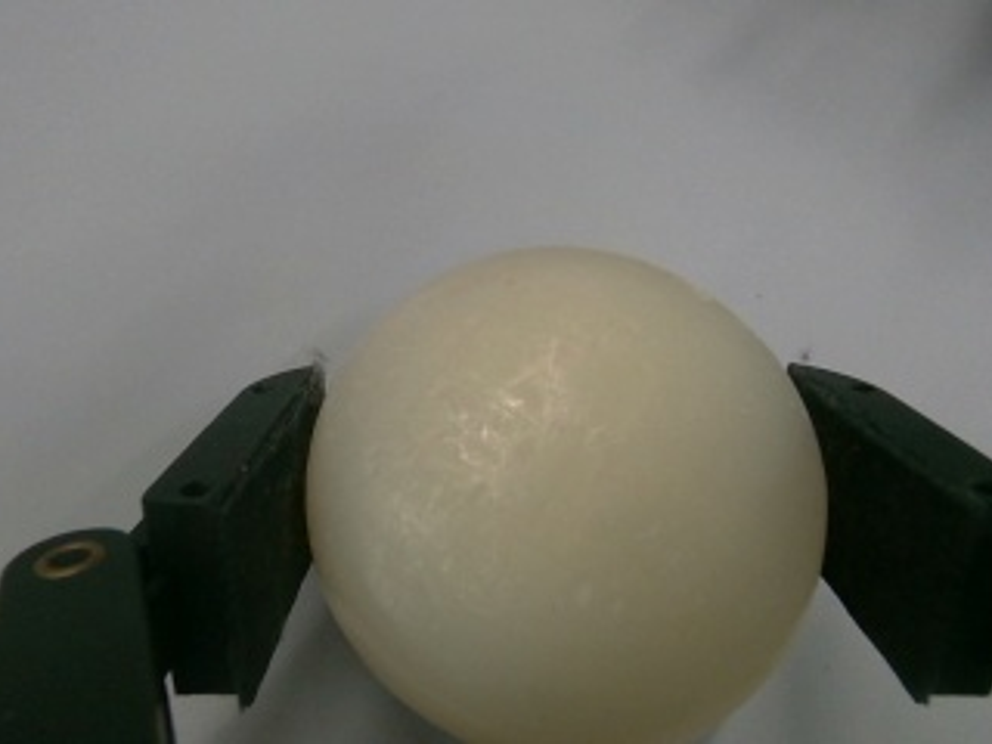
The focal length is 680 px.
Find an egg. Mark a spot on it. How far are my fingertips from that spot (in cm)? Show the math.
Where the fingertips would meet: at (538, 417), depth ≈ 11.4 cm
Egg: at (568, 491), depth ≈ 7.0 cm
Ahead = object depth - fingertip depth = 7.0 - 11.4 = -4.4 cm
Right of the fingertips ≈ 0.0 cm
Down from the fingertips ≈ 0.5 cm
Distance = √(ahead² + right² + down²) = √((-4.4)² + 0.0² + 0.5²) = 4.4 cm
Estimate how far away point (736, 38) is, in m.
0.165
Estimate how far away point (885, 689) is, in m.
0.103
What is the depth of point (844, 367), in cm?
12.7
